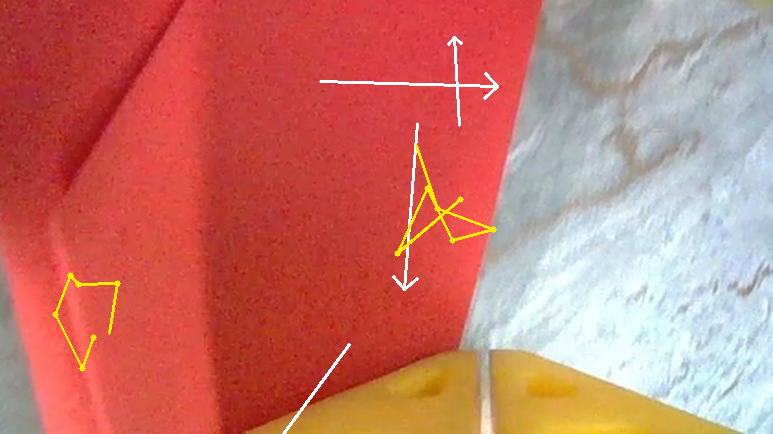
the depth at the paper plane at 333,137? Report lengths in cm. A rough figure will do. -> 7cm.
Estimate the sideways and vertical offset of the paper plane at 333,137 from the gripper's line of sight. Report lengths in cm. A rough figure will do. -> Left by 2cm, then up by 4cm.
